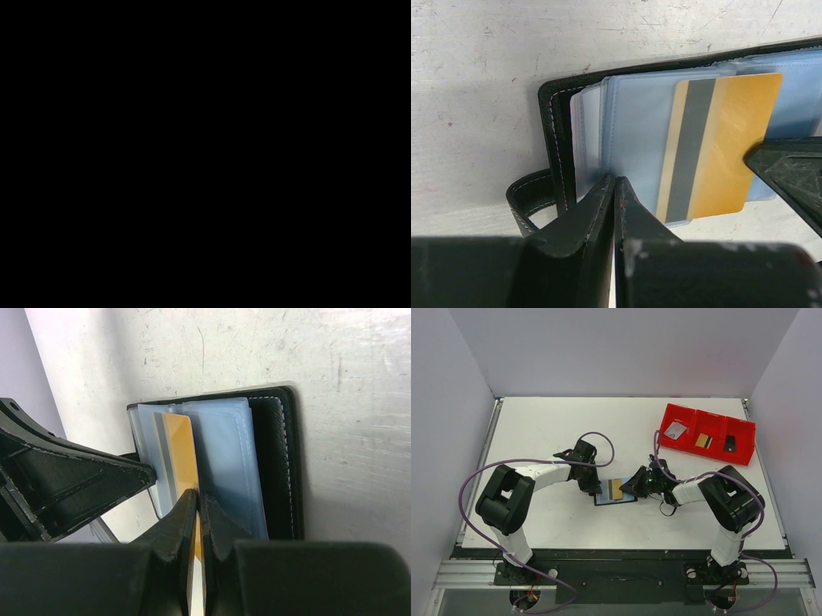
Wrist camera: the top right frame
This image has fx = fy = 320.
remaining TCP advance to the gold card at (x=716, y=149) ... 1.7 centimetres
the holder at (x=555, y=134) horizontal offset from tool tip ... 2.2 centimetres left
required lateral move for the gold card at (x=716, y=149) ... right
